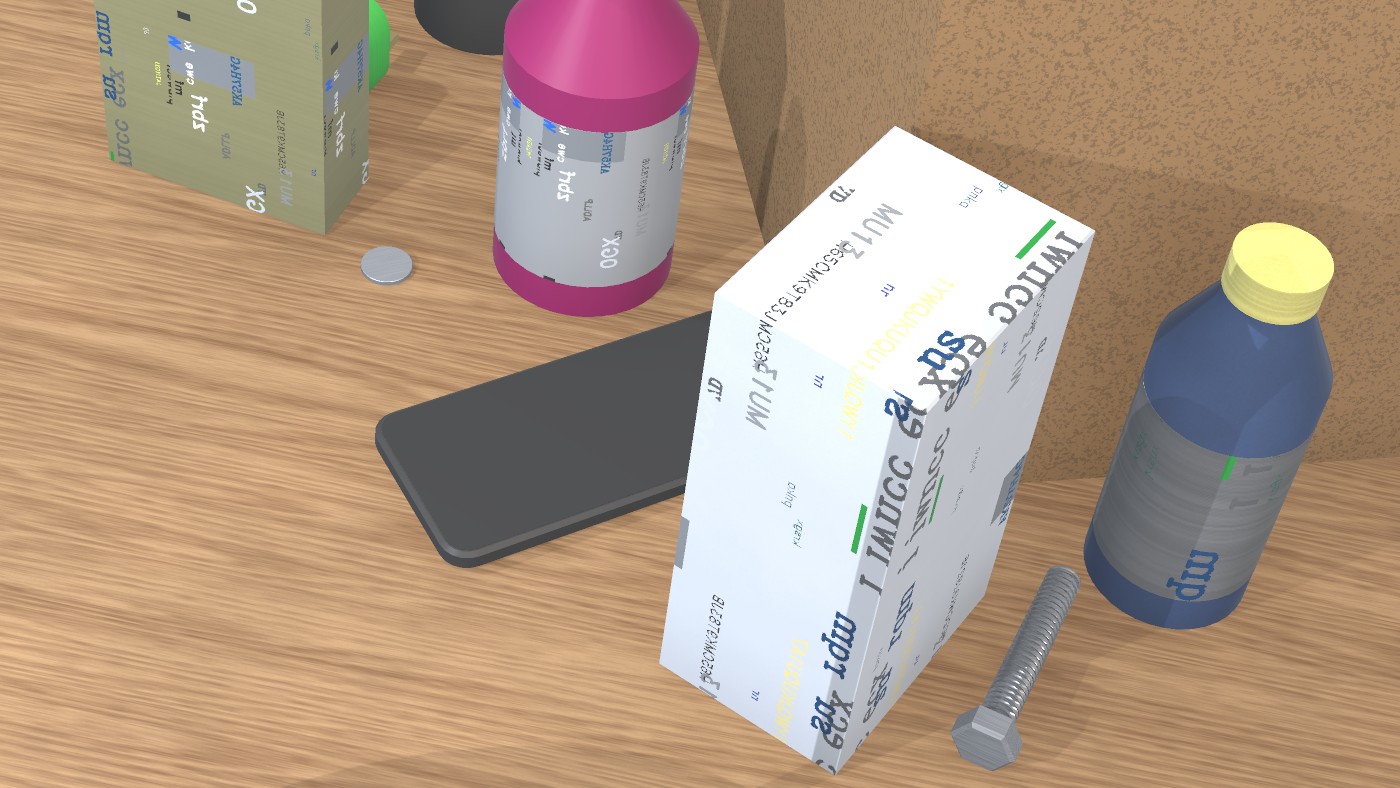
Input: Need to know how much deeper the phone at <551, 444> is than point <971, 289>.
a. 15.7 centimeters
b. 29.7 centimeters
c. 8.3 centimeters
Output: a
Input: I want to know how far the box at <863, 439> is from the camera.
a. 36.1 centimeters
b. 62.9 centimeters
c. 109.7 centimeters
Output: b
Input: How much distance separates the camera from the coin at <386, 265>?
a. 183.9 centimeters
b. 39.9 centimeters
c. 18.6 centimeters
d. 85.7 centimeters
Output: d
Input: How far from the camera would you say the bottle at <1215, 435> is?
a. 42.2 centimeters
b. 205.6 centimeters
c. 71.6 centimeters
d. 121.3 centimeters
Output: c
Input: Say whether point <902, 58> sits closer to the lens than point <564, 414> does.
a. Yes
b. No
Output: a
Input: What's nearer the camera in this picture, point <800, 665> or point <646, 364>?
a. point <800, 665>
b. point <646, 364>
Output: a
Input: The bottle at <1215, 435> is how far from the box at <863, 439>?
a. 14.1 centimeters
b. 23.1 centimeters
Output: a
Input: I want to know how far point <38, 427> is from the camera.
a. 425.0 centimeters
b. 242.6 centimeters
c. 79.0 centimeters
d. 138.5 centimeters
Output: c
